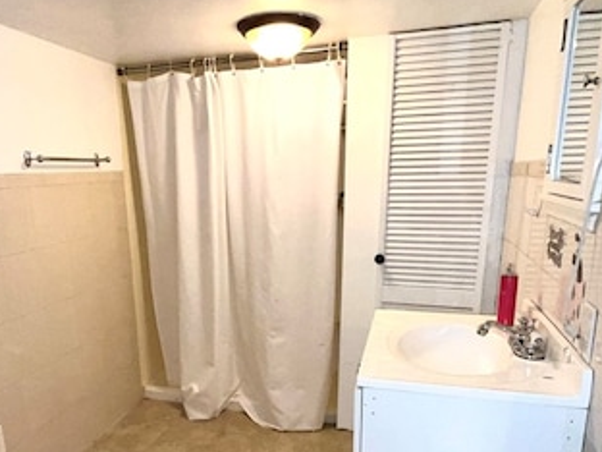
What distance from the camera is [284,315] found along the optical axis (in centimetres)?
238

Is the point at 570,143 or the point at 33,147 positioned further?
the point at 33,147

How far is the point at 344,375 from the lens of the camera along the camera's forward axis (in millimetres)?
2377

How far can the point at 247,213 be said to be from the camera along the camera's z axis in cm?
242

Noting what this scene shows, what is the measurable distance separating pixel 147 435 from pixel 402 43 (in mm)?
2226

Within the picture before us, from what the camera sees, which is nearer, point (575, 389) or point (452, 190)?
point (575, 389)

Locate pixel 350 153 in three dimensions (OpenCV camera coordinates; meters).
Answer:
(0.20, -0.30, 2.27)

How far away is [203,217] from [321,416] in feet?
3.98

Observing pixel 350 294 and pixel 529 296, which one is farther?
pixel 350 294

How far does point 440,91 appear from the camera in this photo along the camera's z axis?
2.19 m

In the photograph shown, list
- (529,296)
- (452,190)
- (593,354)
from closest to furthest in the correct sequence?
(593,354) → (529,296) → (452,190)

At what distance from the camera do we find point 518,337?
1424mm

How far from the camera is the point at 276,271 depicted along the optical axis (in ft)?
7.77

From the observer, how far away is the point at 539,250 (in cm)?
163

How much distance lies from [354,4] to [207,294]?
1.48 m

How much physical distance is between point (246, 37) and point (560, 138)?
117cm

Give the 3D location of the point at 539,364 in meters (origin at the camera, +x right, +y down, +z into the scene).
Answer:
(0.63, 0.38, 1.31)

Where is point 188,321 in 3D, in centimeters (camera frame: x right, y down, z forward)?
(-62, 53, 248)

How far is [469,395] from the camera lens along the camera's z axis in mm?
1148

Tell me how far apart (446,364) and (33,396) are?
1.67 m

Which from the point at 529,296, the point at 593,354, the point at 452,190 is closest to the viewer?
the point at 593,354

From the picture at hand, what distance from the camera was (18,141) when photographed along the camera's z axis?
187 cm

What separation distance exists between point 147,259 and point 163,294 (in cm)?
26
